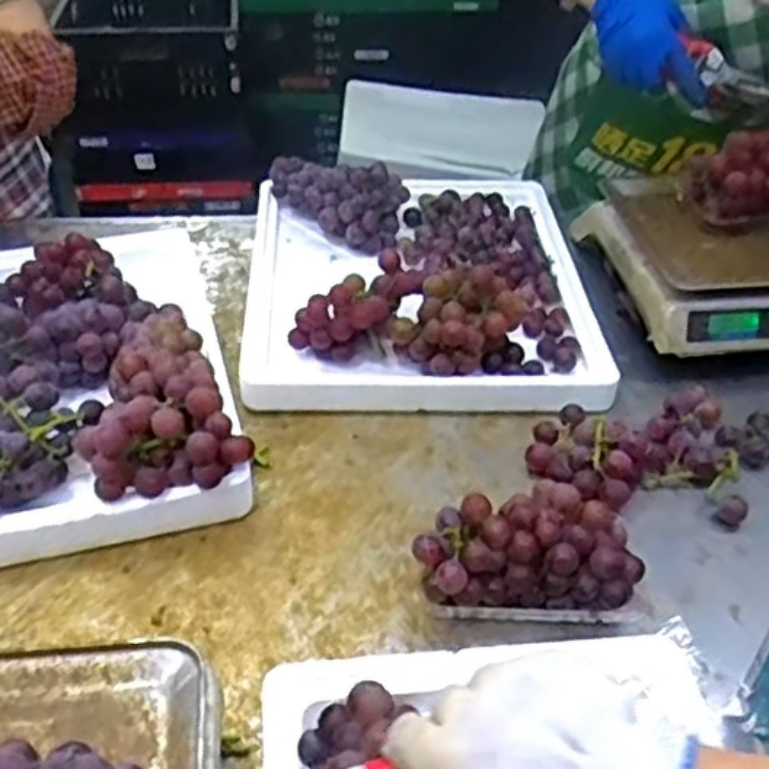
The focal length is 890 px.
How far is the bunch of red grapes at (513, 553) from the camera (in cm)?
72.3
